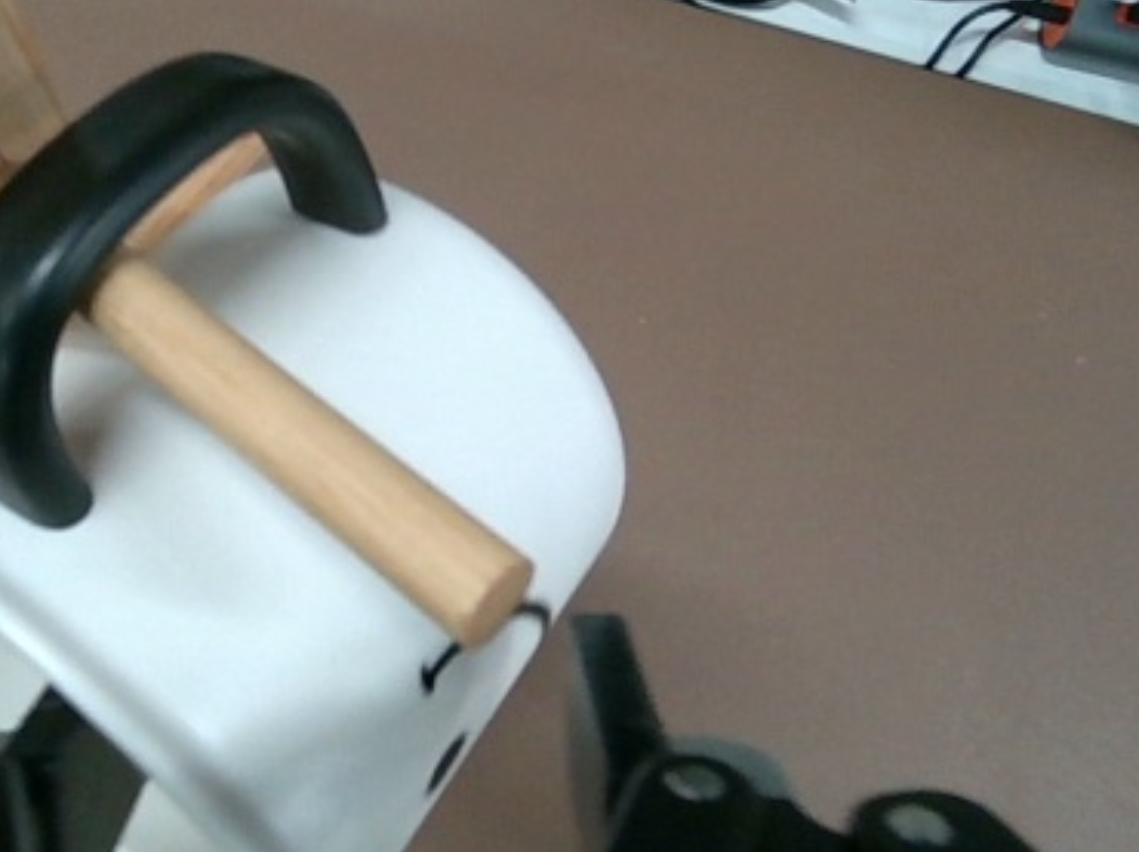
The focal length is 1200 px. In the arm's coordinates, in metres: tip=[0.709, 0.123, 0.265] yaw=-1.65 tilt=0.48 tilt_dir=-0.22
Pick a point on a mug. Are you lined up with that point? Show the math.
Mug: at (269, 619)
Where the gripper would land: (356, 712)
Offset right in the picture ≈ -0.011 m
Offset up in the picture ≈ 0.009 m
Picture right, in the arm's axes = (cos(yaw), sin(yaw)) = (cos(-1.65), sin(-1.65)) = (-0.079, -0.997)
Picture up, in the arm's axes = (-sin(yaw), cos(yaw)) = (0.997, -0.079)
Move = offset right × picture right + offset up × picture up = -0.011 × (-0.079, -0.997) + 0.009 × (0.997, -0.079) = (0.010, 0.010) m
Target = tip + move = (0.709, 0.123) + (0.010, 0.010) = (0.719, 0.133) m
Length of the move = √(0.010² + 0.010²) = 0.014 m
Lined up (within 0.02 m)? 0.014 < 0.02, so yes
